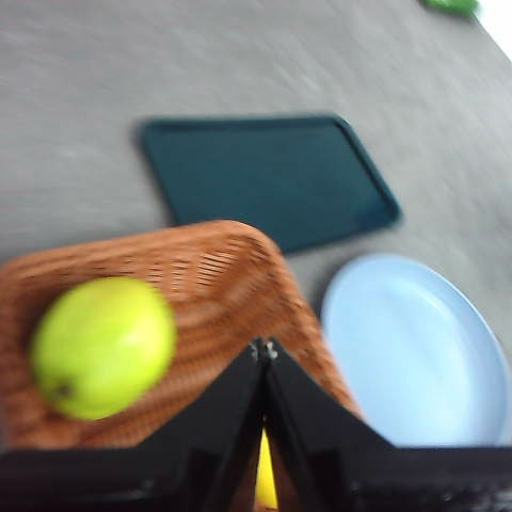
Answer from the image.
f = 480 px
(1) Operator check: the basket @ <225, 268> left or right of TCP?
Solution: left
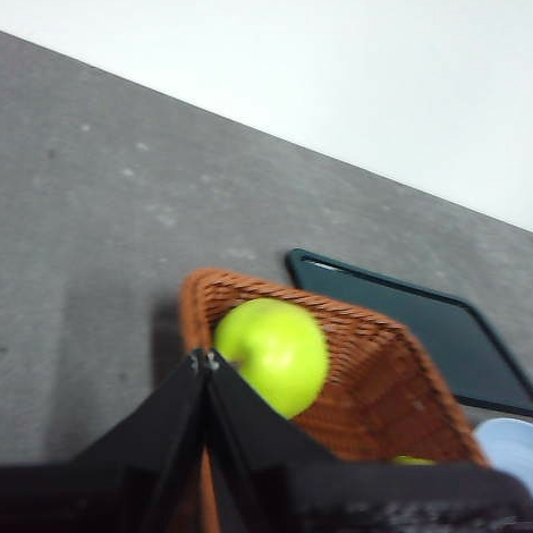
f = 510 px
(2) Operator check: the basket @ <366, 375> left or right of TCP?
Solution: right
